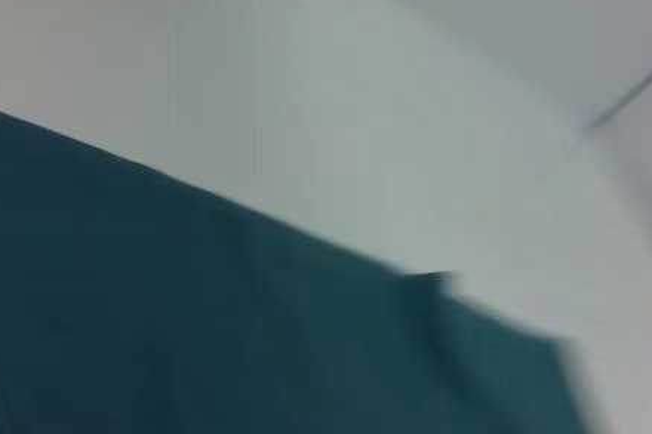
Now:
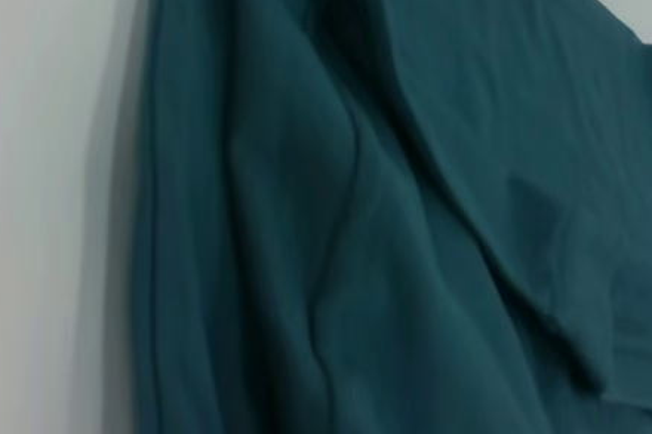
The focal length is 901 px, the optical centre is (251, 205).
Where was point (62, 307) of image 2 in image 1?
out of view
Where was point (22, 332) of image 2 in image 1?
out of view
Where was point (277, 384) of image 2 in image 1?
out of view
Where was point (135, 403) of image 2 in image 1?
out of view
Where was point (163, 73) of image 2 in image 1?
out of view
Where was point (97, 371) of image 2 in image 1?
out of view
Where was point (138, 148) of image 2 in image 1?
out of view
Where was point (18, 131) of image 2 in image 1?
out of view
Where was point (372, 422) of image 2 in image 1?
out of view
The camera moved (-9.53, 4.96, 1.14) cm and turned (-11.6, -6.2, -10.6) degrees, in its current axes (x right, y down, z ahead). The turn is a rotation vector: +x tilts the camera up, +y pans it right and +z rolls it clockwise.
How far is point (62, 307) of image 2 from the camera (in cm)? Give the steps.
In image 1: out of view, so can't triangulate
Depth ≈ 19.5 cm
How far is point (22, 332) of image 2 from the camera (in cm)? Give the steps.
In image 1: out of view, so can't triangulate
Depth ≈ 18.6 cm
